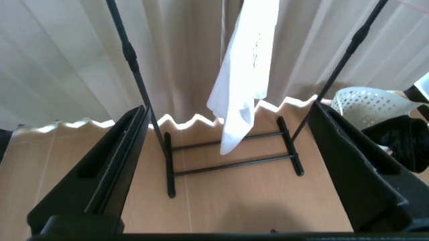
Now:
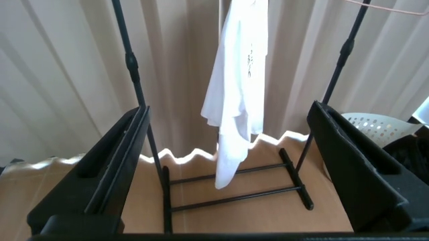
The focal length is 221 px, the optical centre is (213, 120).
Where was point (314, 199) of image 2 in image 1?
[305, 167]
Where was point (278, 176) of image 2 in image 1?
[274, 144]
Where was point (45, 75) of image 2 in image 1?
[37, 50]
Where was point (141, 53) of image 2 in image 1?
[138, 29]
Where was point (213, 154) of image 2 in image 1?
[213, 121]
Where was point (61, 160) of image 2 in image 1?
[66, 124]
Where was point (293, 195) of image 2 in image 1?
[286, 162]
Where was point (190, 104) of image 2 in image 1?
[191, 77]
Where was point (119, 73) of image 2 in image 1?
[116, 49]
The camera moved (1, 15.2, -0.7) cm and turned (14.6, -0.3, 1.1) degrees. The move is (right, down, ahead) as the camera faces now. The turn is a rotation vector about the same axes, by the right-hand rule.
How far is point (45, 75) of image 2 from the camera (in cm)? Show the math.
Same point in image 1: (37, 50)
Lens distortion: small
Corrected for the turn = (37, 50) rotated by (-14.6, 0.3, -1.1) degrees = (46, 112)
Shift in y = 112 - 75 = 37 px
Pixels from centre = 112 - 120 = -8 px
Depth = (focal length * move down - pixels from centre * move ahead) / shift = (221 * 15.2 - (-8) * (-0.7)) / 37 = (3359.2 - 5.6) / 37 = 3353.6 / 37 = 90.6 cm
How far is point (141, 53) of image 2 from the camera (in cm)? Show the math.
Same point in image 1: (138, 29)
Lens distortion: small
Corrected for the turn = (138, 29) rotated by (-14.6, 0.3, -1.1) degrees = (143, 91)
Shift in y = 91 - 53 = 38 px
Pixels from centre = 91 - 120 = -29 px
Depth = (focal length * move down - pixels from centre * move ahead) / shift = (221 * 15.2 - (-29) * (-0.7)) / 38 = (3359.2 - 20.3) / 38 = 3338.9 / 38 = 87.9 cm
